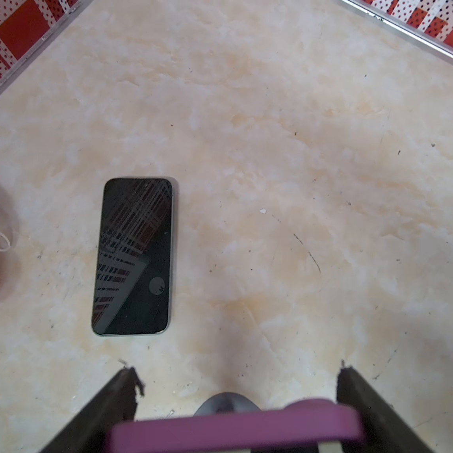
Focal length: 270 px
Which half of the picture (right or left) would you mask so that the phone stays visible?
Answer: right
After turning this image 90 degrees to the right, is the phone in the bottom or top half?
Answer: top
